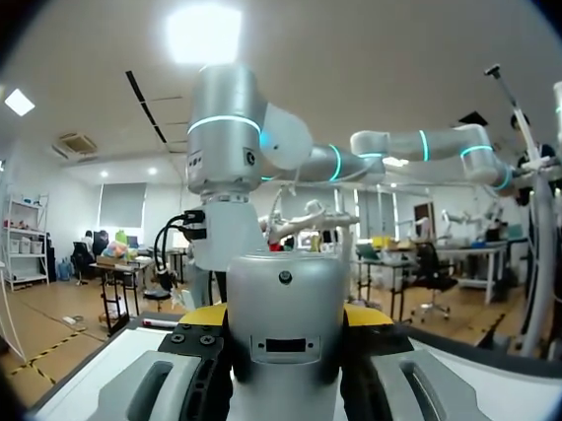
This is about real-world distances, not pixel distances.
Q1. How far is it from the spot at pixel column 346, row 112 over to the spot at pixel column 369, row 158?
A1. around 237.2 centimetres

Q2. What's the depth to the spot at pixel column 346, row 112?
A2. around 253.2 centimetres

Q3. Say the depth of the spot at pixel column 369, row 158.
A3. around 57.1 centimetres

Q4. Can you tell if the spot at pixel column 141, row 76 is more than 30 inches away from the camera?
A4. yes

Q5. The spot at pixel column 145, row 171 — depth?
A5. around 378.7 centimetres

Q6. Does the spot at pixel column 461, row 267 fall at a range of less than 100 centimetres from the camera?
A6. no

